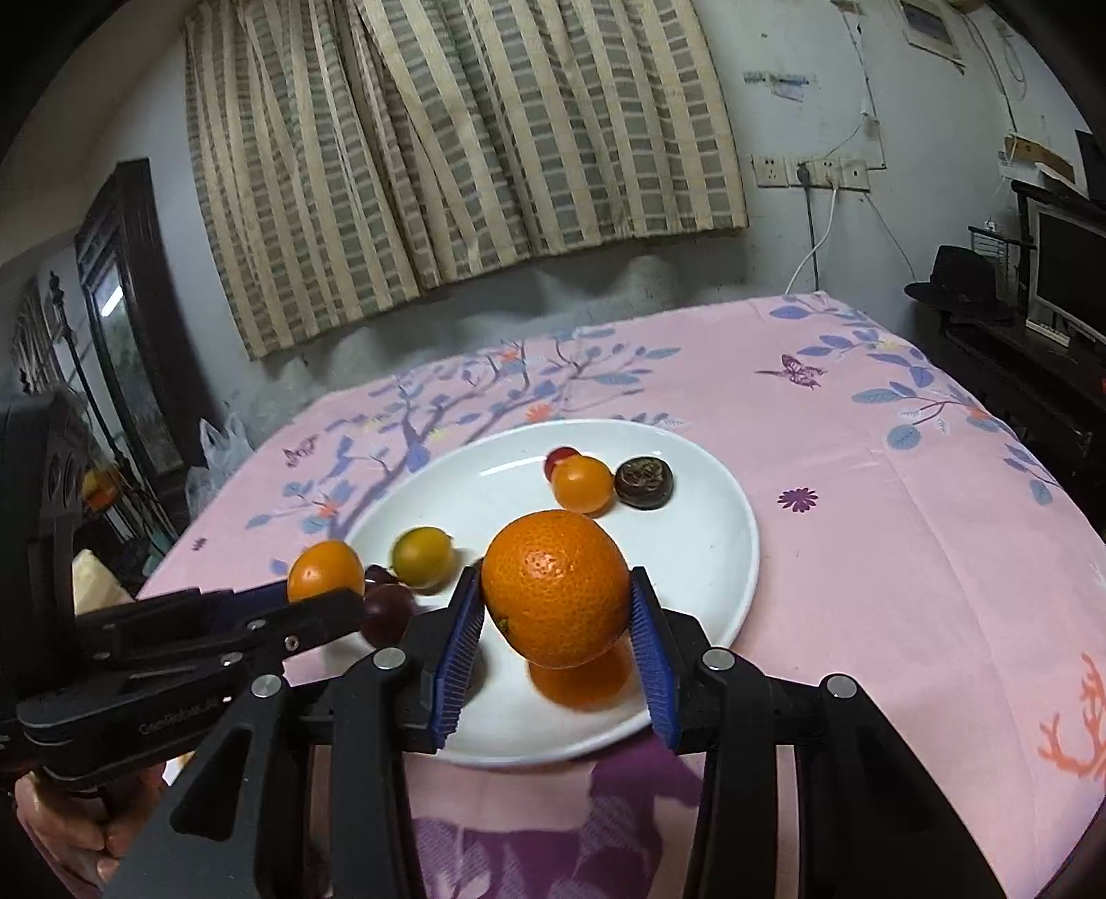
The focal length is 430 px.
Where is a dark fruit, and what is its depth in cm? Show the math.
Pixel: (643, 482)
Opposite edges: (614, 483), (673, 483)
Size in the image = 673 - 614 = 59 px
Actual size ~ 3.7 cm
Depth = focal length * actual size / size in the image = 430 * 3.7 / 59 = 27.0 cm
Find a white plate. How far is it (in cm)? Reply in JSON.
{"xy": [697, 548], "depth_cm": 22.7}
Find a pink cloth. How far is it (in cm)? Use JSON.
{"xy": [862, 581], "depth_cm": 17.3}
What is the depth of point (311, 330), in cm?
101.8
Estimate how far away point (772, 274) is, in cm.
87.5
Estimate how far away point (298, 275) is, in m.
0.94
